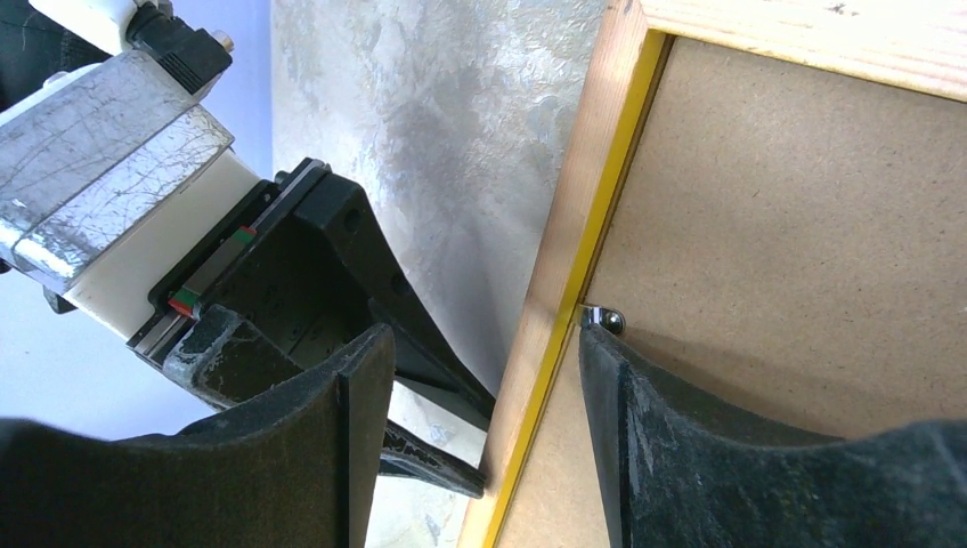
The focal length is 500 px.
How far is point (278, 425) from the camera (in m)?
0.07
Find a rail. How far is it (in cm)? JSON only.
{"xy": [571, 228], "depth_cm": 14.6}
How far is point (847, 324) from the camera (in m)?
0.10
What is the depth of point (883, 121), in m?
0.09
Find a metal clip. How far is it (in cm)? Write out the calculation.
Pixel: (604, 319)
Edges: (577, 314), (624, 323)
Size in pixels = √((624 - 577)² + (323 - 314)²) = 48 px
Real size ≈ 1.5 cm
Depth = focal length × real size / size in pixels = 500 × 1.5 / 48 = 15.6 cm
